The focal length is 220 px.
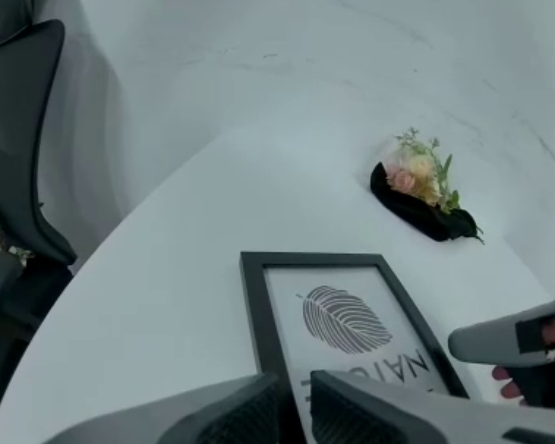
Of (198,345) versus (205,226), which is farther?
(205,226)

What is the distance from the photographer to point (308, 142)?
477mm

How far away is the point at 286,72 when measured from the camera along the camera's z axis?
0.41 meters

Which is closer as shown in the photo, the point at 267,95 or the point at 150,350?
the point at 150,350

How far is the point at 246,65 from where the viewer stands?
402mm

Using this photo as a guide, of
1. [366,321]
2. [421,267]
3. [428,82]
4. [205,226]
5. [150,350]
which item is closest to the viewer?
[150,350]

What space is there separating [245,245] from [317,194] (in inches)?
6.91

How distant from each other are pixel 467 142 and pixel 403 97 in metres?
0.20

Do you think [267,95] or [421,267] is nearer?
[421,267]

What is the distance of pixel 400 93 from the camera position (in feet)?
1.31

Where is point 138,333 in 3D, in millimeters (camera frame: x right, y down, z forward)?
(-88, 66, 114)

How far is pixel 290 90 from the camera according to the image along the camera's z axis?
1.389 ft

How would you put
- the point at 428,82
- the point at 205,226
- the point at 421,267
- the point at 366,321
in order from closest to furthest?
the point at 366,321 < the point at 205,226 < the point at 421,267 < the point at 428,82

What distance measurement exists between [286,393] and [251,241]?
138 millimetres

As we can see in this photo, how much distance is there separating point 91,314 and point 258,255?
5.14 inches

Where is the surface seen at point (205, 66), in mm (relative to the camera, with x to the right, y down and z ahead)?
(-143, -316, 405)

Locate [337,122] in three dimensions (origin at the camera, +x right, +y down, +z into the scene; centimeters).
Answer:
(12.2, -21.2, 44.7)

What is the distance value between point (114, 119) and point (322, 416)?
658 millimetres

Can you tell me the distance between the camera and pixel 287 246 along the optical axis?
0.714ft

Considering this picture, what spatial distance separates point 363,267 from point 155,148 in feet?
1.73

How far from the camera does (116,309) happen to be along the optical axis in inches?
4.81

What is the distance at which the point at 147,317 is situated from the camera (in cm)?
12.4

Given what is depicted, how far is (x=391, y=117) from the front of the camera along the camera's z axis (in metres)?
0.43
